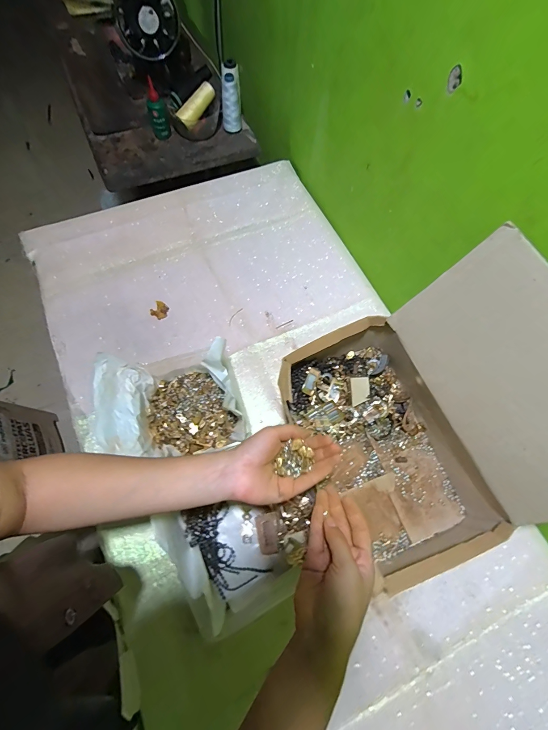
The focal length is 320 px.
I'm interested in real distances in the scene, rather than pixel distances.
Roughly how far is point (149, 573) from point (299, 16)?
3.026 feet

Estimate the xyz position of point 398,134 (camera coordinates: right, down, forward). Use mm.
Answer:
(182, -335, 473)

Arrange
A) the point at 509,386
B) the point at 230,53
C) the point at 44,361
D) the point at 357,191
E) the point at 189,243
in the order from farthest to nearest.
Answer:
the point at 44,361 → the point at 230,53 → the point at 189,243 → the point at 357,191 → the point at 509,386

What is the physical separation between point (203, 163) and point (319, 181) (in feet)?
0.98

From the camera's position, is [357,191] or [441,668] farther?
[357,191]

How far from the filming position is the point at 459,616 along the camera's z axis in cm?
45.4

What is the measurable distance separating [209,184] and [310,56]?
0.992 ft

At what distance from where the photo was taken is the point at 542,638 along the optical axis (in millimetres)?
441

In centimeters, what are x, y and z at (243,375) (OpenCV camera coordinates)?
(-5.4, 1.8, 58.3)

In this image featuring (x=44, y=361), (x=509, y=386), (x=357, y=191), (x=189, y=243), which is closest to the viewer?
(x=509, y=386)

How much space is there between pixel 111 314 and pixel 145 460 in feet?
1.26

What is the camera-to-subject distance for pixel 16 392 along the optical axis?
124.6 cm

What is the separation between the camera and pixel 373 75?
466 millimetres

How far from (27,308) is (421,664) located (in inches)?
66.80

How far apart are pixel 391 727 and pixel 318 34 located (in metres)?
1.01

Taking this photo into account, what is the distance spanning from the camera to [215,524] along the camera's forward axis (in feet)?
1.59

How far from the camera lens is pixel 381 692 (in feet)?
1.38

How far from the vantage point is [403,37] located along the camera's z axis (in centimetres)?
40.0

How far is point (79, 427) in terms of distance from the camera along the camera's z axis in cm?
53.3

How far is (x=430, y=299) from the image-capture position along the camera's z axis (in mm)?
451

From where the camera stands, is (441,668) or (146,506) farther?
(441,668)

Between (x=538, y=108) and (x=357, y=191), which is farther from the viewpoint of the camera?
(x=357, y=191)

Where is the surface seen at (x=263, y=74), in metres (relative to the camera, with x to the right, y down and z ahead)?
(-0.024, -0.653, 0.730)
